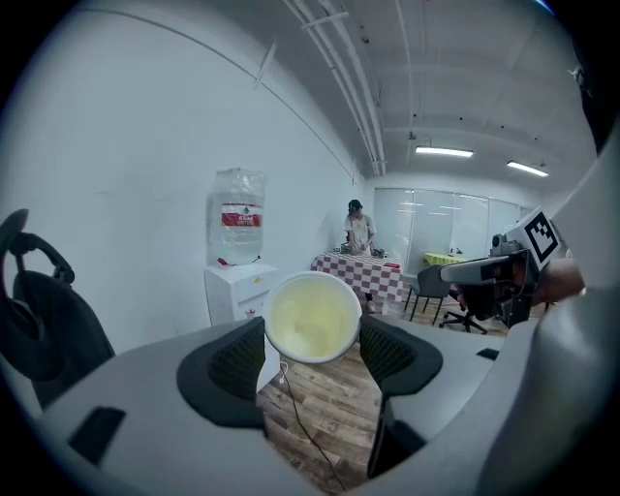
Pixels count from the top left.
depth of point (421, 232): 325.9 centimetres
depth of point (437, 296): 129.3 centimetres
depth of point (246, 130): 70.9 centimetres
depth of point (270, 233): 104.8 centimetres
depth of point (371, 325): 7.1 centimetres
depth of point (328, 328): 9.4 centimetres
